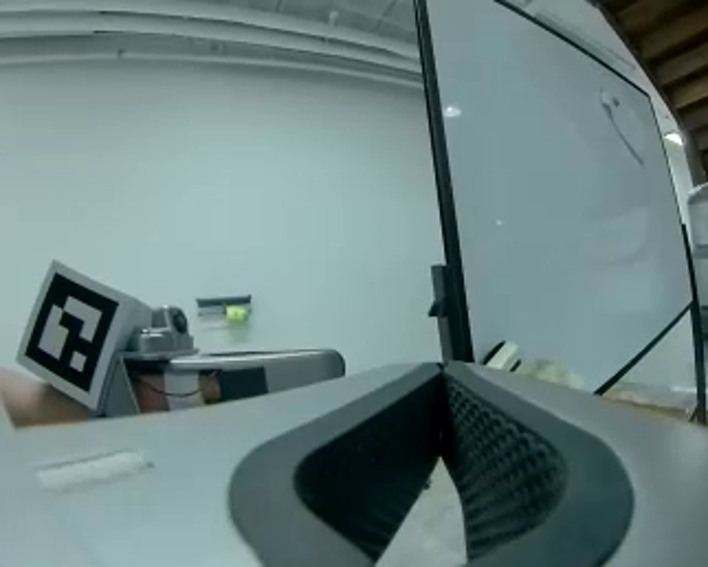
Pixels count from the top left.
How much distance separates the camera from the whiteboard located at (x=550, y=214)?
Estimated at 20.5 inches.
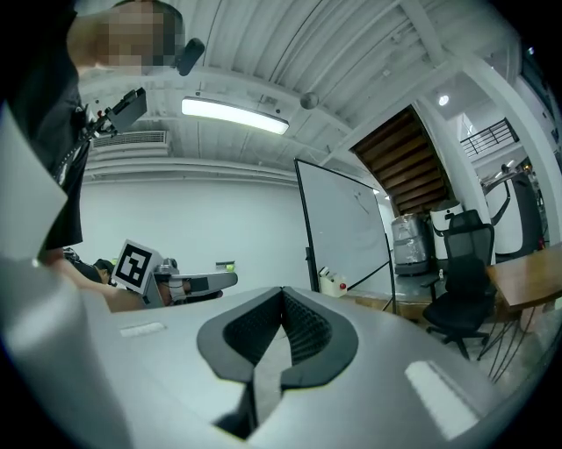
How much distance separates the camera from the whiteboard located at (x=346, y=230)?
Estimated at 34.9 inches.
